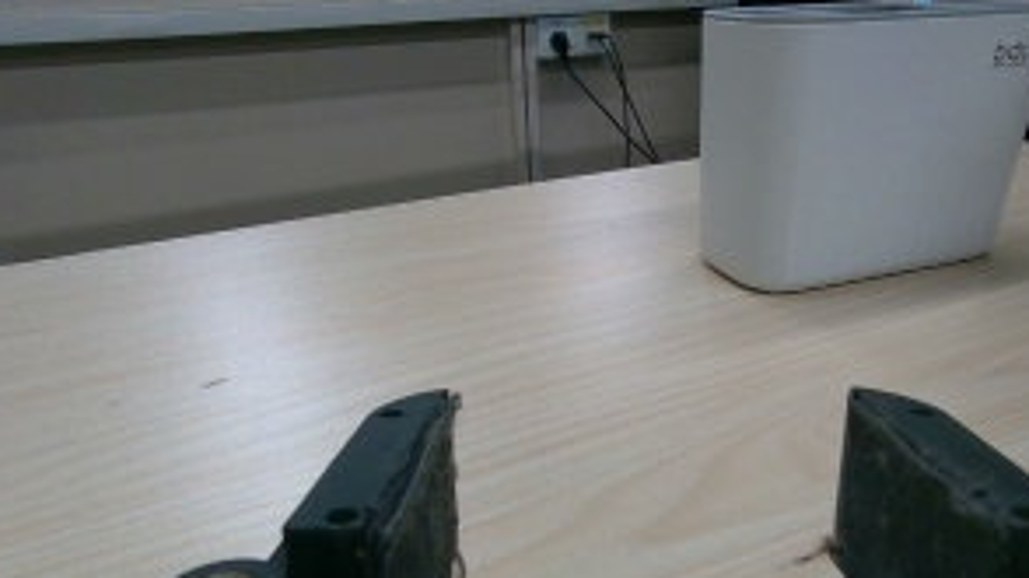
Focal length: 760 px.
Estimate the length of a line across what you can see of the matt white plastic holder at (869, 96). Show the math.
Physical size ~ 14.5 cm
Edge pixels: (701, 145), (1020, 145)
Size in pixels = 1020 - 701 = 319 px
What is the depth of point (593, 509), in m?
0.209
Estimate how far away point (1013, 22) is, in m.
0.308
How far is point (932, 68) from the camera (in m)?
0.304
